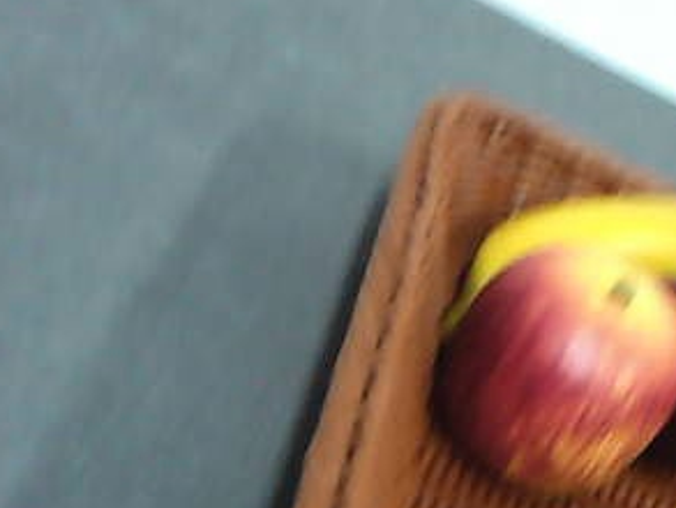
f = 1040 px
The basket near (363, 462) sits 9 inches from the camera.
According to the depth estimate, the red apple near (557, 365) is 11 inches from the camera.
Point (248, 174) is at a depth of 17 inches.
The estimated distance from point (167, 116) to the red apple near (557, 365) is 8 inches.
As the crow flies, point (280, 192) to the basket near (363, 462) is 8 inches.
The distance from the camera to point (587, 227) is 14 inches.
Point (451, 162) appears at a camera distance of 15 inches.
